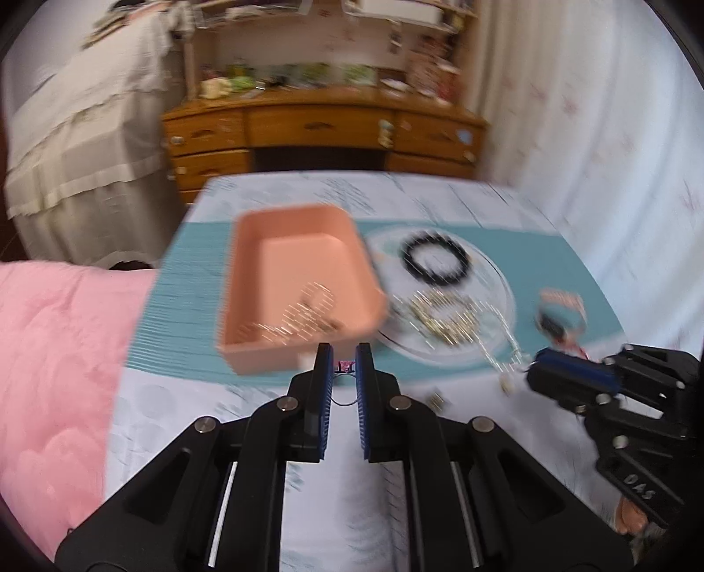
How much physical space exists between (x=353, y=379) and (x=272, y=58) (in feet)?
4.723

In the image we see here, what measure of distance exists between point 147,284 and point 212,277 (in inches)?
10.79

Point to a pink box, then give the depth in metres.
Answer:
(304,282), 0.282 metres

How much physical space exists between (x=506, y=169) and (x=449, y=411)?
833 millimetres

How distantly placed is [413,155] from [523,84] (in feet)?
1.606

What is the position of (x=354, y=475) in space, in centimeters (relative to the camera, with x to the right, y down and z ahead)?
(0.7, 14.5, 15.9)

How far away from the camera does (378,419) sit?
75 mm

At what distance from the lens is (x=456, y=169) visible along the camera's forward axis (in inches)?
35.50

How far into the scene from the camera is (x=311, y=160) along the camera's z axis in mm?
893

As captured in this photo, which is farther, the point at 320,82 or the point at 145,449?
the point at 320,82

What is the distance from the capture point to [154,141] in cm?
78.7

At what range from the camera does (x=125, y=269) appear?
1.077 m

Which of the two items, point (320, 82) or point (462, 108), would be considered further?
point (320, 82)

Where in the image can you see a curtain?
(594,132)

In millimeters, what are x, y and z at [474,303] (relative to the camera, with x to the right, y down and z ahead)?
(143, 29, 275)

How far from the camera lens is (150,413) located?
0.554 ft

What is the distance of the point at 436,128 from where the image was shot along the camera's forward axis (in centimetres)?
78.9

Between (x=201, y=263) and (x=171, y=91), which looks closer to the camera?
(x=201, y=263)

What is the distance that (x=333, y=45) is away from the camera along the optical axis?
3.119 feet

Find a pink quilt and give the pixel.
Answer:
(57,352)
